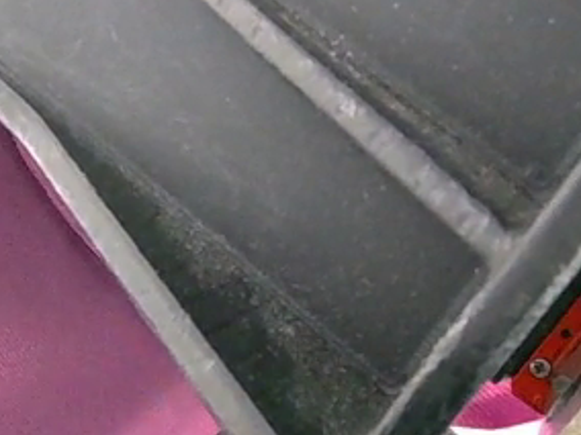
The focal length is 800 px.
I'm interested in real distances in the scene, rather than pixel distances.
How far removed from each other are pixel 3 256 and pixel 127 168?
0.05m

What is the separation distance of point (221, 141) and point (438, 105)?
0.80 inches

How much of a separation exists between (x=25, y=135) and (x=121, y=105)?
1.0 centimetres

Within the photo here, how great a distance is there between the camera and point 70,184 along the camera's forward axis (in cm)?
7.6

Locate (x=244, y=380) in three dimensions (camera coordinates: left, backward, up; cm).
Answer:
(0.4, -6.4, -1.3)

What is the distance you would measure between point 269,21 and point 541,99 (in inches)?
0.96

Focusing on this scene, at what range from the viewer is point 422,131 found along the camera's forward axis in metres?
0.06

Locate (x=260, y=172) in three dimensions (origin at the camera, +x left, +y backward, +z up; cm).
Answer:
(0.2, -6.8, 0.4)

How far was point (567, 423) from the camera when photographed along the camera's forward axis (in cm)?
6.6

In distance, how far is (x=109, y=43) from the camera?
0.08 meters

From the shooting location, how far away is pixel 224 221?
6.9 cm

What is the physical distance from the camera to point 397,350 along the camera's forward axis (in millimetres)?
62

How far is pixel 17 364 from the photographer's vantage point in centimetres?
12.7

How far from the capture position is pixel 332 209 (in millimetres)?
63

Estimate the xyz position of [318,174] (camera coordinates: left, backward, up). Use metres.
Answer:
(-0.002, -0.064, 0.003)

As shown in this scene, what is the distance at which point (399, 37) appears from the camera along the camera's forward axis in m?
0.06
